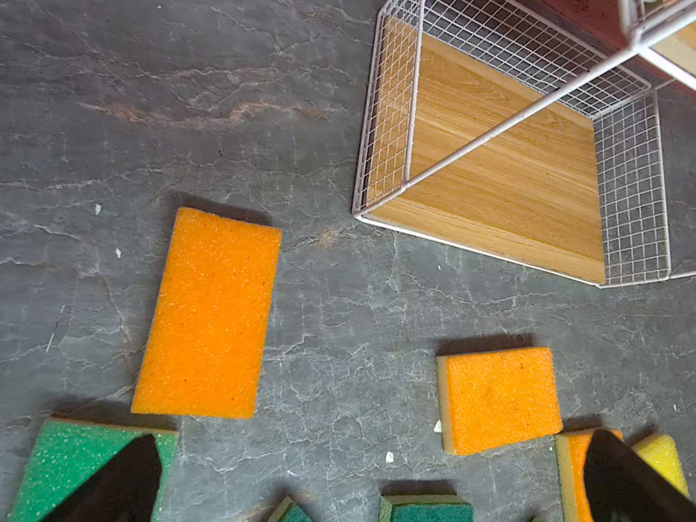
In the direction the gripper is pointing, would moving 60 millimetres leave the fingertips short of the orange sponge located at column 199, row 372? Return a boolean.
True

Would the orange sponge have to shift to the right or to the left to be centred horizontally in the shot?
Right

